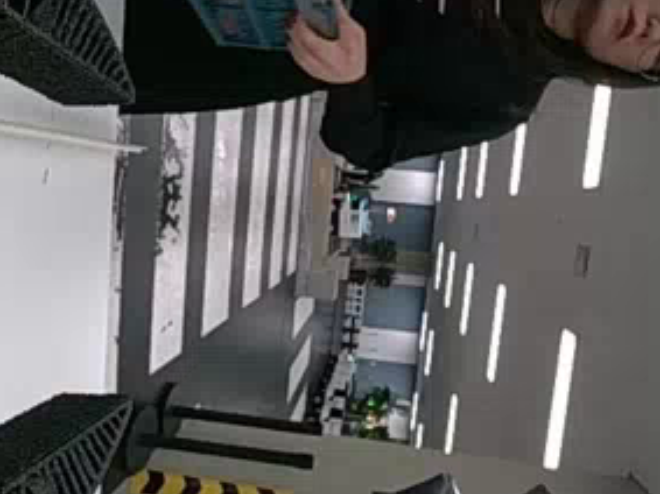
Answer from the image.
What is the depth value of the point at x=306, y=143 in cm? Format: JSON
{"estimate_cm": 654}
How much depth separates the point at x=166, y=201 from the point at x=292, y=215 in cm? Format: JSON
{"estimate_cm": 347}
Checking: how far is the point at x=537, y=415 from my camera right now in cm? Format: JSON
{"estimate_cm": 469}
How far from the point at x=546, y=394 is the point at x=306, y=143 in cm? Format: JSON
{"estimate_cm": 402}
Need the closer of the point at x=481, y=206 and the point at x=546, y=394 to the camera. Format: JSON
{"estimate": "point at x=546, y=394"}
